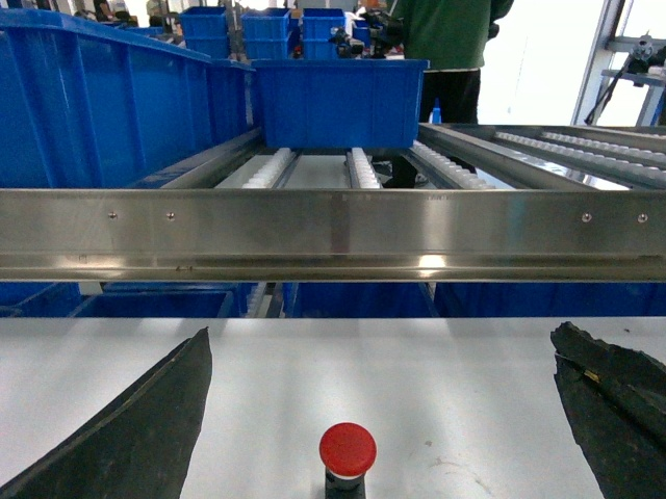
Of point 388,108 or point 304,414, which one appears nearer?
point 304,414

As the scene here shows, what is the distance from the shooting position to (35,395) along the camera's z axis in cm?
42.0

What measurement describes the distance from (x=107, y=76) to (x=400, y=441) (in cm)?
47.1

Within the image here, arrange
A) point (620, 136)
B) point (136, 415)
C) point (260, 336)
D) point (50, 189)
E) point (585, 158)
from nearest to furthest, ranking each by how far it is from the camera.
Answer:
point (136, 415)
point (50, 189)
point (260, 336)
point (585, 158)
point (620, 136)

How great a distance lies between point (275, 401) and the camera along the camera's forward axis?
407mm

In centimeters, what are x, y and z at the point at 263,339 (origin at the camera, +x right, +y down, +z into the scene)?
(-8.9, 9.1, 48.4)

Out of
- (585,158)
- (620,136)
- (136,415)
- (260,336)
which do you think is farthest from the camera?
(620,136)

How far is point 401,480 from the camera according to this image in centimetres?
33.8

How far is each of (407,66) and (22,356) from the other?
30.64 inches

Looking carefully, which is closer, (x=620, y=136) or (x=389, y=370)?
(x=389, y=370)

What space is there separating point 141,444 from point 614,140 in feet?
4.484

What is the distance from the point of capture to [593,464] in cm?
8.9

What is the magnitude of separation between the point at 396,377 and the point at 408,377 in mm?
12

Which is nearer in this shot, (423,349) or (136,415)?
(136,415)

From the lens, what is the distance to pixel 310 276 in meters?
0.437

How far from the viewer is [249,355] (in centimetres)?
46.1

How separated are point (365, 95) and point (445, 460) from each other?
2.333 ft

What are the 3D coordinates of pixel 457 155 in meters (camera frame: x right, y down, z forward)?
(0.239, -0.217, 0.880)

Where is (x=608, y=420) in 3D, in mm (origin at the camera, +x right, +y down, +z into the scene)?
(51, 31, 81)

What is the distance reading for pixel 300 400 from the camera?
16.06 inches

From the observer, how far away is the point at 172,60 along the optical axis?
612 mm

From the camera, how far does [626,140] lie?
110.5 cm

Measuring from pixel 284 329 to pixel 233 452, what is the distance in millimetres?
163
